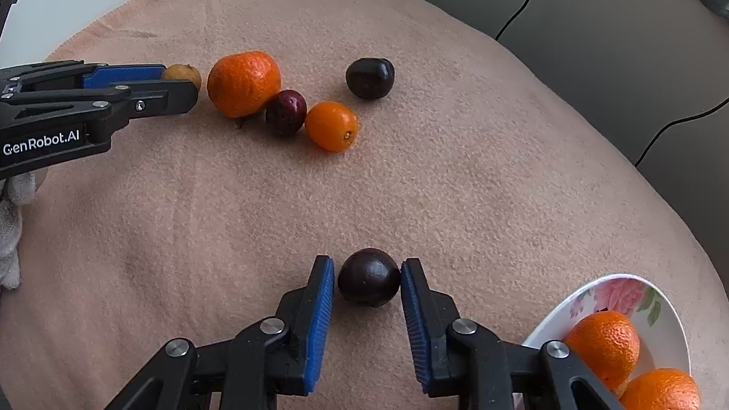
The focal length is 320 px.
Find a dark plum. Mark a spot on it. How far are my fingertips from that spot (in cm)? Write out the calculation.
Where the fingertips would meet: pixel (366, 274), depth ≈ 12.9 cm
Dark plum: pixel (368, 275), depth ≈ 11.6 cm
Ahead = object depth - fingertip depth = 11.6 - 12.9 = -1.3 cm
Right of the fingertips ≈ 0.1 cm
Down from the fingertips ≈ -0.3 cm
Total distance = sqrt(ahead^2 + right^2 + down^2) = sqrt((-1.3)^2 + 0.1^2 + (-0.3)^2) = 1.3 cm
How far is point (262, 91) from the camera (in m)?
0.152
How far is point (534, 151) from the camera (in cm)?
18.0
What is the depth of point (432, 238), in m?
0.147
